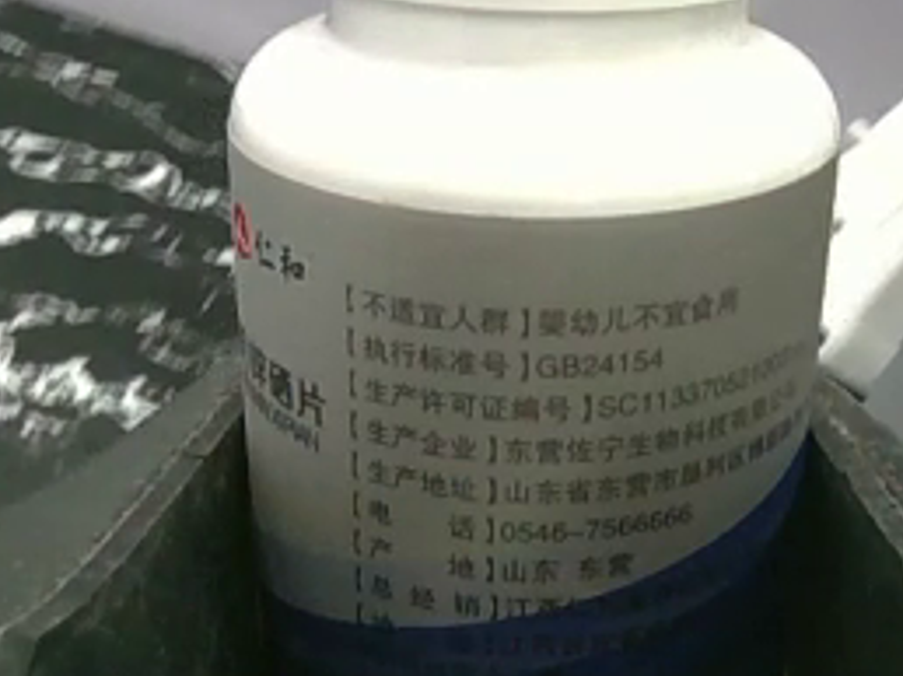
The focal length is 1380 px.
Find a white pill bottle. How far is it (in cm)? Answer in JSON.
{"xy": [533, 176], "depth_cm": 9.4}
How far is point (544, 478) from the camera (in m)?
0.100
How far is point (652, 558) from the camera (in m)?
0.105
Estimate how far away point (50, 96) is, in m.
0.701
